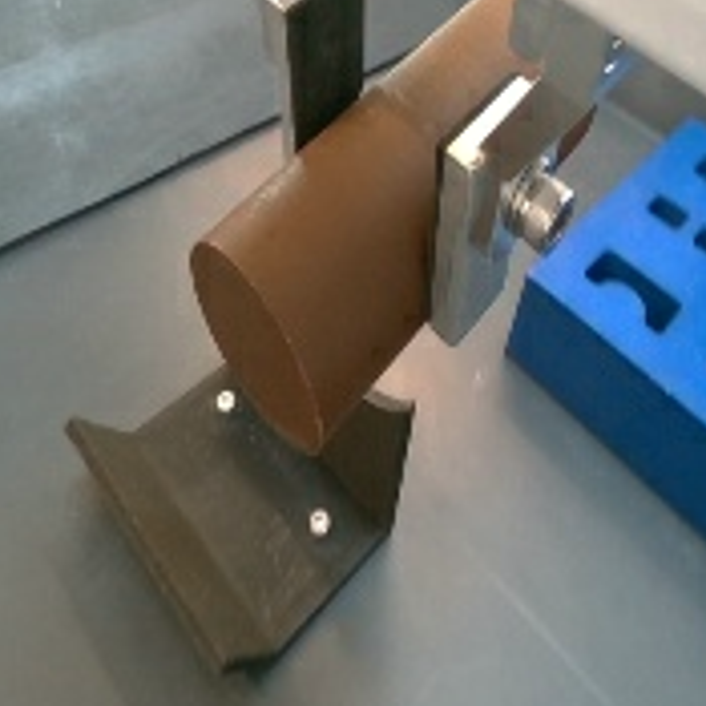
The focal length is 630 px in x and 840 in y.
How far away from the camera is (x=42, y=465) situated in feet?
1.06

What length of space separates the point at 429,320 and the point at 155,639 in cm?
20.0

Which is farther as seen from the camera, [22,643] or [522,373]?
[522,373]

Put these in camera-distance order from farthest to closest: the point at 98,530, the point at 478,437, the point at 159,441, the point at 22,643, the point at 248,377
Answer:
the point at 478,437 > the point at 159,441 > the point at 98,530 > the point at 22,643 > the point at 248,377

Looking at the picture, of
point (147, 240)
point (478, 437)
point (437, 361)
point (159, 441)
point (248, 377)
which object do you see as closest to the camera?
point (248, 377)

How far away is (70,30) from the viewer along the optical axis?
431 mm

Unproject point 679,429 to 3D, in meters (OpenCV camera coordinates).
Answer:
(0.171, 0.030, 0.326)

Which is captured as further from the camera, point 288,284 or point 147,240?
point 147,240

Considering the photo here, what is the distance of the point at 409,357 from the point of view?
1.277 feet

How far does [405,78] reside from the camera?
0.478 ft

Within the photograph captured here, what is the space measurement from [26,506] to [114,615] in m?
0.07

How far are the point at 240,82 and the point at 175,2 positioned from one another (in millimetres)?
64

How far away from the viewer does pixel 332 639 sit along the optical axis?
289 mm

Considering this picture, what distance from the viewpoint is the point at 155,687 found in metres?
0.27

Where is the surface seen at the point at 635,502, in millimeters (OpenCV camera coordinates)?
(157, 62, 347)

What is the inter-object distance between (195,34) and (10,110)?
14.2 centimetres

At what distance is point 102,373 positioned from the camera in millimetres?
360

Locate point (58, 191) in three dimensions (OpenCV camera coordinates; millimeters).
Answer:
(-196, -81, 419)

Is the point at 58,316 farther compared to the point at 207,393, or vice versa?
the point at 58,316

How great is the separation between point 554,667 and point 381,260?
0.22m

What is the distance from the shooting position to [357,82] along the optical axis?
153 millimetres

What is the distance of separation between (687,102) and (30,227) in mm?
533

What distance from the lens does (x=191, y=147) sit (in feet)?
1.55
